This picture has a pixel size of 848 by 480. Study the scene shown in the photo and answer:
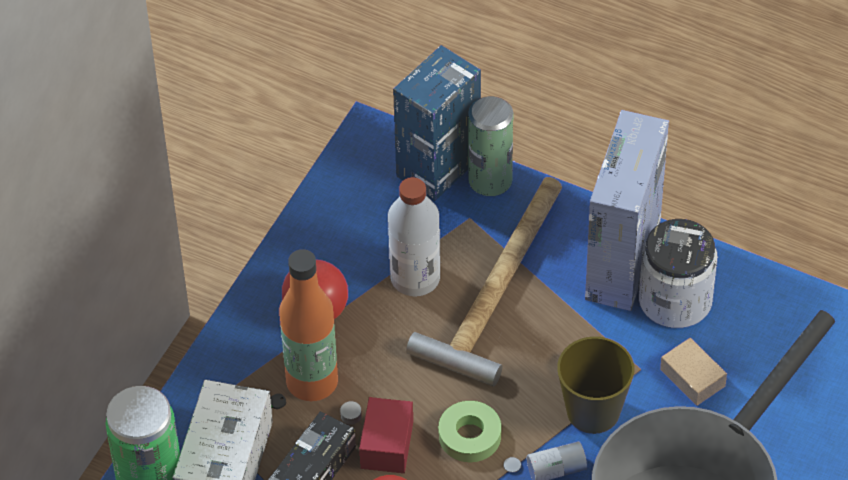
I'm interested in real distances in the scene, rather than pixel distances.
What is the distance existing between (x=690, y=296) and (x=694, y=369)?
3.33 inches

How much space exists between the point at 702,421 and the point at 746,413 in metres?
0.051

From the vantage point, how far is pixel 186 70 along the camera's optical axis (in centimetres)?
442.4

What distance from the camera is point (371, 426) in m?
3.174

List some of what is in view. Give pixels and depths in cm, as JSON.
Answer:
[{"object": "cup", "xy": [595, 382], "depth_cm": 323.5}]

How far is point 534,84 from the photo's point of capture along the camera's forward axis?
4.396 m

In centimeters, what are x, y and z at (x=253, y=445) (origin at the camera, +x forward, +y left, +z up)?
(314.0, 18.9, -22.8)

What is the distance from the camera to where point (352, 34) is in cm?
446.4

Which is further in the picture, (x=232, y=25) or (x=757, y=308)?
(x=232, y=25)

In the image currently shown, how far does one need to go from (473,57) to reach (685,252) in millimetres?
1256

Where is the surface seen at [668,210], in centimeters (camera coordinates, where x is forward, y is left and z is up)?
(424.3, -36.7, 4.4)

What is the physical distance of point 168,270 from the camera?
3998 mm

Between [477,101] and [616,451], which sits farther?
[477,101]

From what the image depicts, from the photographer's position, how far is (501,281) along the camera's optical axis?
3.315m

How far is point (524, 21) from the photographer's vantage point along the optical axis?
4.475 meters

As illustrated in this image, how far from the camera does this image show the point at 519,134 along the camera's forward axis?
14.226ft

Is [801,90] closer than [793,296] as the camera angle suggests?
No

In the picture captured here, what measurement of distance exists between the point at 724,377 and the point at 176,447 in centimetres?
63.1
